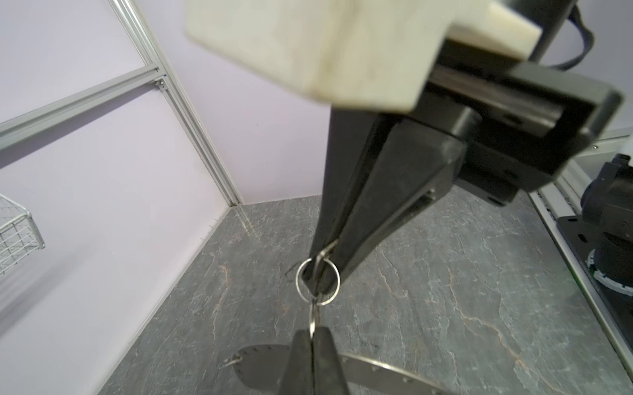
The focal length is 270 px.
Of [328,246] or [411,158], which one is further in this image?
[328,246]

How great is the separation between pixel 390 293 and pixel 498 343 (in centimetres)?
13.9

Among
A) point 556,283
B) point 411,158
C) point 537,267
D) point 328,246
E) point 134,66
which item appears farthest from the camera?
point 134,66

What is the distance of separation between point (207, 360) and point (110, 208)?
0.348 meters

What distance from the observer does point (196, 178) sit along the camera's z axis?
2.438ft

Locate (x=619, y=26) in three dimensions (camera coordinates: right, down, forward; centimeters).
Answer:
(50.0, -26.5, 45.6)

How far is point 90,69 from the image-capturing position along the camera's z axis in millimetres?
511

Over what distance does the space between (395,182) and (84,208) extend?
610 mm

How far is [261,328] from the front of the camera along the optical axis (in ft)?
1.444

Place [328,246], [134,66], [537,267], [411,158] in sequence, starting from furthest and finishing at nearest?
[134,66]
[537,267]
[328,246]
[411,158]

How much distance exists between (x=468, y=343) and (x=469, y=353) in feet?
0.037

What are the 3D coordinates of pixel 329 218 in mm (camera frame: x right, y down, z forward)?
(5, 8, 110)

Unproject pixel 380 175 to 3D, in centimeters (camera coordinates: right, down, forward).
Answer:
(2.3, -0.8, 9.7)

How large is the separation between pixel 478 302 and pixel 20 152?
72.4cm

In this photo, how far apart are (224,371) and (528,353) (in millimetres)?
397

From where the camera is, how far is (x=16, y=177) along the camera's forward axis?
406mm

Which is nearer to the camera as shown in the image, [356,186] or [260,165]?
[356,186]

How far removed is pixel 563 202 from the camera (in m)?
0.449

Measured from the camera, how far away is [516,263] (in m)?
0.394

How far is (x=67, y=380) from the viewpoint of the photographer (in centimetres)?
43.6

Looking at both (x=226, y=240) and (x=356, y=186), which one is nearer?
(x=356, y=186)

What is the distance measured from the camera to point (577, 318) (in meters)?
0.322

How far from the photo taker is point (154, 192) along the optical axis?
0.621m
